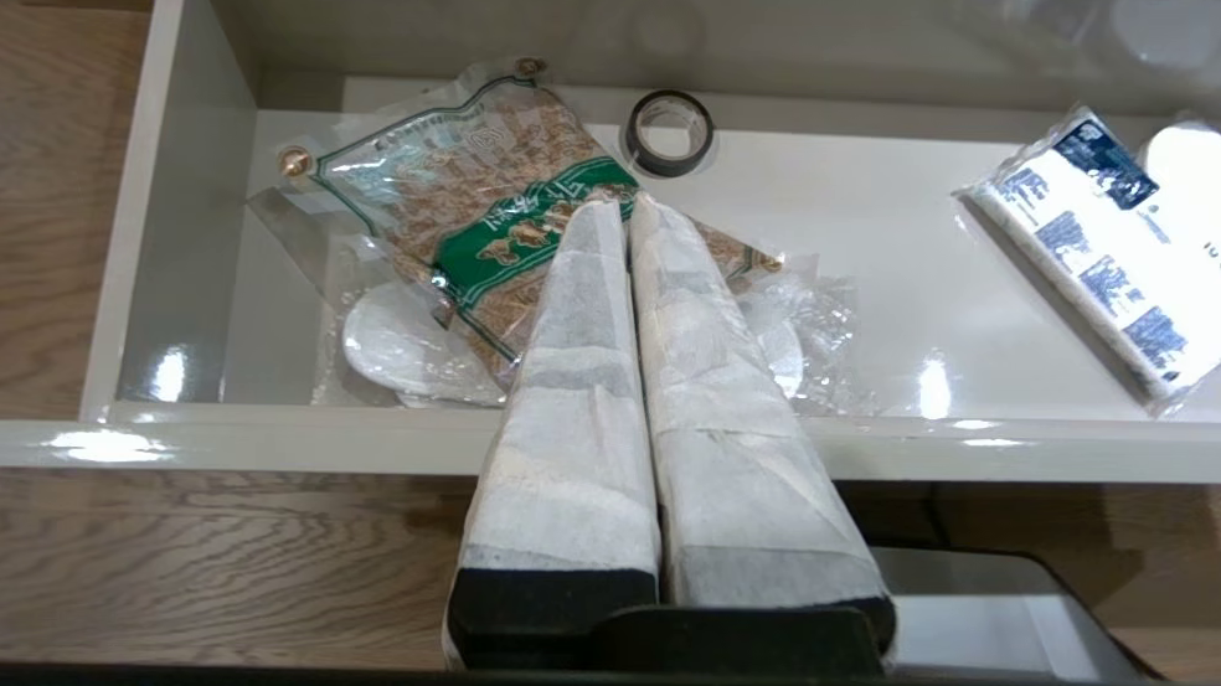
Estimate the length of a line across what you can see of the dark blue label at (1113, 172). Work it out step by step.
Actual size ≈ 7.1 cm
Edge pixels: (1071, 130), (1142, 201)
Size in pixels = √((1142 − 1071)² + (201 − 130)²) = 100 px
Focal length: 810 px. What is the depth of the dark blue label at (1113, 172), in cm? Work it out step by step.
Distance = focal length × actual size / size in pixels = 810 × 7.1 / 100 = 57.5 cm
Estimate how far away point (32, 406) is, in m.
0.92
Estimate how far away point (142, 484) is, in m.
0.90
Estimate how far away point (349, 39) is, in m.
0.57
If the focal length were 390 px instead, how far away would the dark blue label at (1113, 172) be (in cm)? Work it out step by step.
Distance = focal length × actual size / size in pixels = 390 × 7.1 / 100 = 27.7 cm
